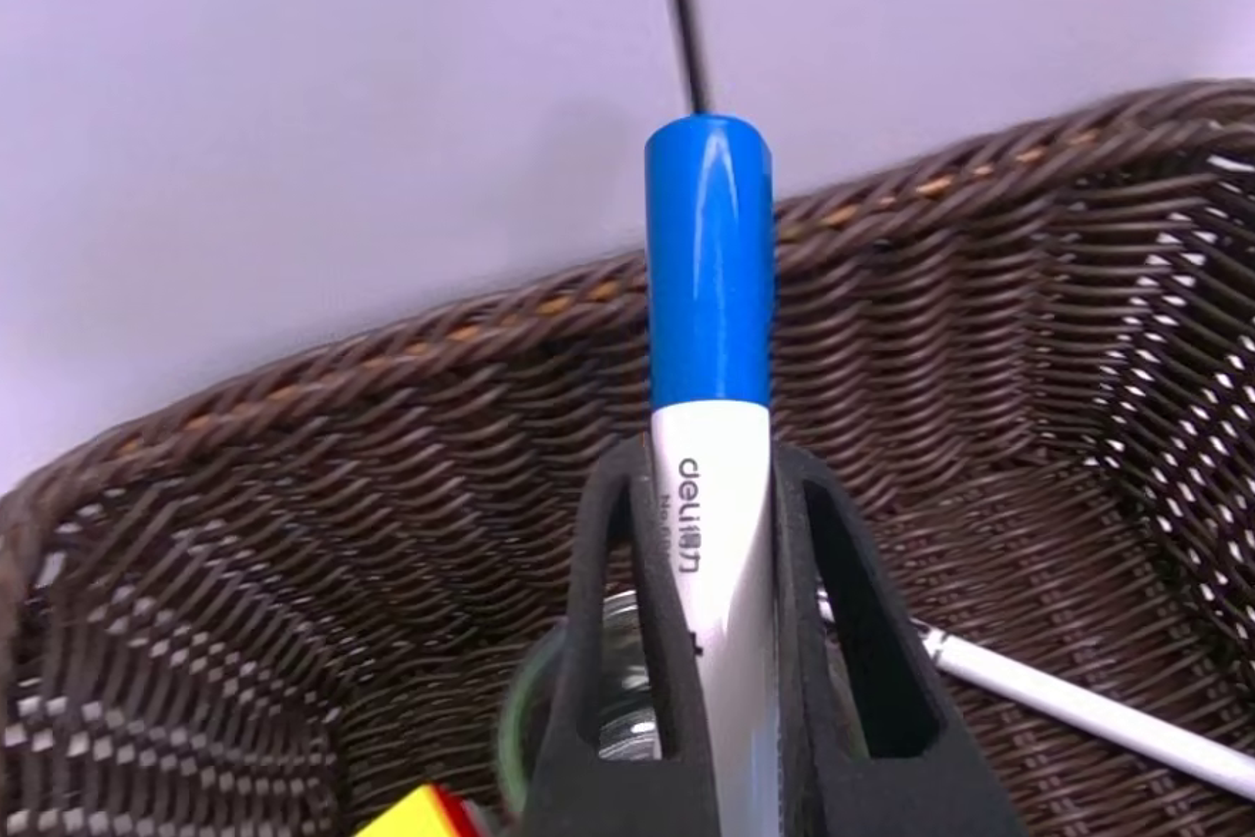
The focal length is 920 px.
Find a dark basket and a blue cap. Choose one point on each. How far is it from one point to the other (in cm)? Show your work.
Dark basket: at (1166, 377), depth ≈ 22.4 cm
Blue cap: at (705, 153), depth ≈ 11.6 cm
Offset in the image plane ≈ 12.2 cm
Depth offset = 22.4 − 11.6 = 10.8 cm
Straight-line distance = √(offset in the image plane² + depth offset²) = √(12.2² + 10.8²) = 16.3 cm
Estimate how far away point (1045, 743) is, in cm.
22.5
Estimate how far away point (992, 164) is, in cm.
19.1
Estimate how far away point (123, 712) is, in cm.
19.9
